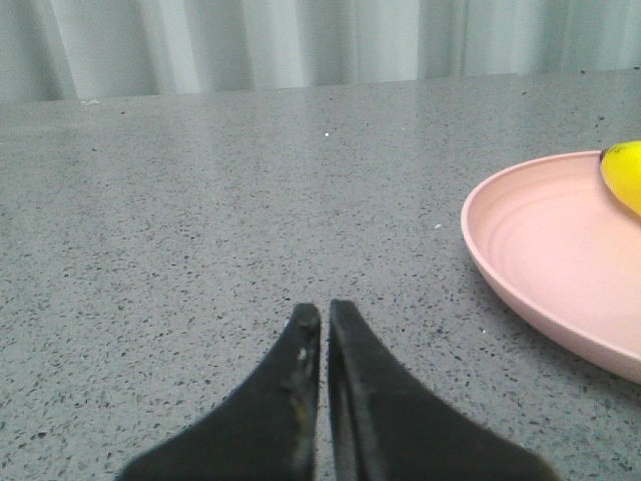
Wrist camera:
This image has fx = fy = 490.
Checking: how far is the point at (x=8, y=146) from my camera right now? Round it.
Somewhere near 50 cm.
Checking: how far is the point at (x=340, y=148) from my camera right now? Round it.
Somewhere near 44 cm.
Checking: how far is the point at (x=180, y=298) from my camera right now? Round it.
Somewhere near 25 cm.
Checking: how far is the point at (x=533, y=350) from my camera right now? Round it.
Somewhere near 21 cm.
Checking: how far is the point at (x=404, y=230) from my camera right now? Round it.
Somewhere near 30 cm.
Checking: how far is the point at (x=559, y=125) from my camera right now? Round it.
Somewhere near 45 cm.
